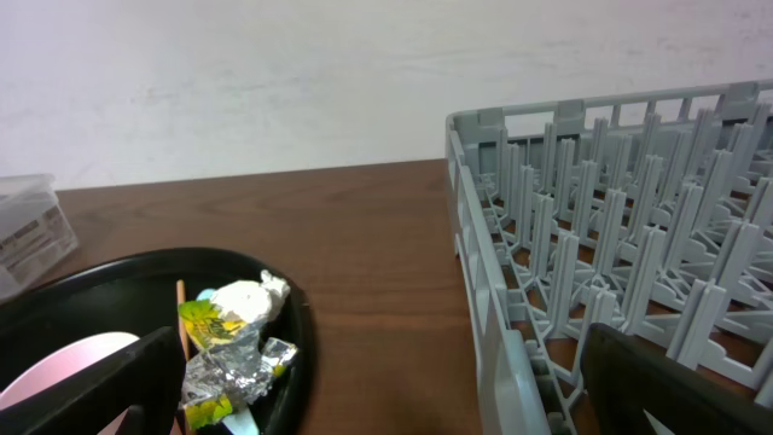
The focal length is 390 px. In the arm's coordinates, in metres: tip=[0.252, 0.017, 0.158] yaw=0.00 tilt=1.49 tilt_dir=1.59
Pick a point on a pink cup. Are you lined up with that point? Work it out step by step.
Pink cup: pixel (89, 349)
Going straight down, the gripper lands: below the picture
Gap right in the picture ≈ -0.184 m
Gap up in the picture ≈ 0.091 m
Picture right, in the arm's axes = (cos(yaw), sin(yaw)) = (cos(0.00), sin(0.00)) = (1.000, 0.000)
Picture up, in the arm's axes = (-sin(yaw), cos(yaw)) = (0.000, 1.000)
Move = gap right × picture right + gap up × picture up = -0.184 × (1.000, 0.000) + 0.091 × (0.000, 1.000) = (-0.184, 0.091) m
Goal = tip + move = (0.252, 0.017) + (-0.184, 0.091) = (0.068, 0.108) m
Distance to move = √((-0.184)² + 0.091²) = 0.205 m
Lined up (within 0.02 m)? 0.205 ≥ 0.02, so no
